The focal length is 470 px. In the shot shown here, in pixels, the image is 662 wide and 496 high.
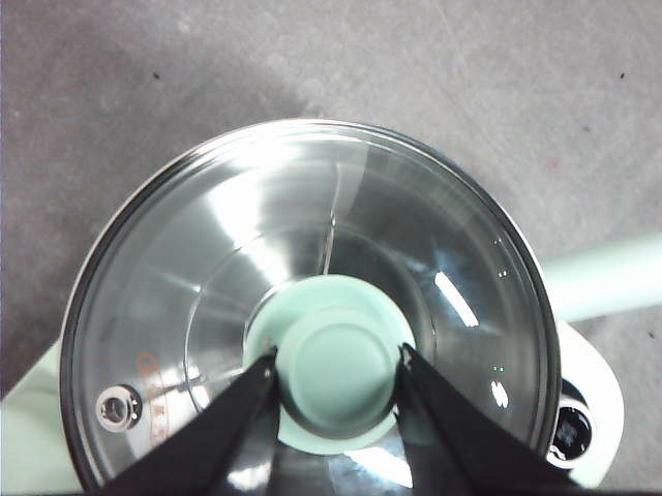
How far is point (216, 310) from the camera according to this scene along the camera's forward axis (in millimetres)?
171

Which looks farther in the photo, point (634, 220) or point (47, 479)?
point (634, 220)

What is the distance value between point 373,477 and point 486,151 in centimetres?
23.5

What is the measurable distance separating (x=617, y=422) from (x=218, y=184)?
0.782ft

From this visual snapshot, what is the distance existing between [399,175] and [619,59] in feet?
0.91

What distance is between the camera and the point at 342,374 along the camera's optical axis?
0.10m

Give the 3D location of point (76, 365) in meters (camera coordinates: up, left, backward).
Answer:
(-0.036, 0.081, -0.146)

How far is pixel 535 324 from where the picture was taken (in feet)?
0.53

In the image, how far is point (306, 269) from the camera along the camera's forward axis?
174 millimetres

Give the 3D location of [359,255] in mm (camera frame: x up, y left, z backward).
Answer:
(-3, -8, -175)

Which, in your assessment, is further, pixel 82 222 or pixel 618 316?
pixel 618 316

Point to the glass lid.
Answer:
[311,207]

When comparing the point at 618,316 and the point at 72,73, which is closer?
the point at 72,73

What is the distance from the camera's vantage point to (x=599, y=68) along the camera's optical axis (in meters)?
0.34

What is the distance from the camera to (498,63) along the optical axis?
33.2 cm

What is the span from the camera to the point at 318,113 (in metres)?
0.31

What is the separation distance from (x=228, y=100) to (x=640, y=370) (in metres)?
0.33

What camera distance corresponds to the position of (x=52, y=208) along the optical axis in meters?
0.28
